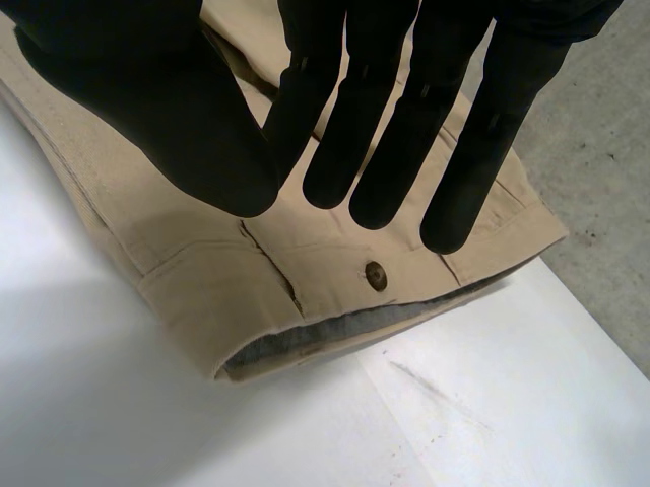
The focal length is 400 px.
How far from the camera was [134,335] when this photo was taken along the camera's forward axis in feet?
0.470

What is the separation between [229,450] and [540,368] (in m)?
0.303

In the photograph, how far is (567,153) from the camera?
61.2 cm

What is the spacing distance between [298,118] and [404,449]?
15.4 cm

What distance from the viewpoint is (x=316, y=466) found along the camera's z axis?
0.152 metres

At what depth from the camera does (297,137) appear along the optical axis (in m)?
0.133

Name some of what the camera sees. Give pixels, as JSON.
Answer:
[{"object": "button", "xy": [376, 275]}]

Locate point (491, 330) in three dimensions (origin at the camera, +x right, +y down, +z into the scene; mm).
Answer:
(140, 74, 328)

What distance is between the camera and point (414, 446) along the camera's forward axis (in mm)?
189

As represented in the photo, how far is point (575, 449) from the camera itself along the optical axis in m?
0.287

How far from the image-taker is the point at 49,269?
0.141 metres

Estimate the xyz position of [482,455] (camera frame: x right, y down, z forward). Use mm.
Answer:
(88, 117, 216)

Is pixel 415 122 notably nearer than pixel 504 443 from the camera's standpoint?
Yes

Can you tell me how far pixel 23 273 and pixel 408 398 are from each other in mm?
179

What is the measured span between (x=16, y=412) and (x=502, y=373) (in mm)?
285

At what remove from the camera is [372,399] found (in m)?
0.192

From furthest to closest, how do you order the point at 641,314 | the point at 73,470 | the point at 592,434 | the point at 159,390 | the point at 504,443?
the point at 641,314, the point at 592,434, the point at 504,443, the point at 159,390, the point at 73,470

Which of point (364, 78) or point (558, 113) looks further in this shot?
point (558, 113)
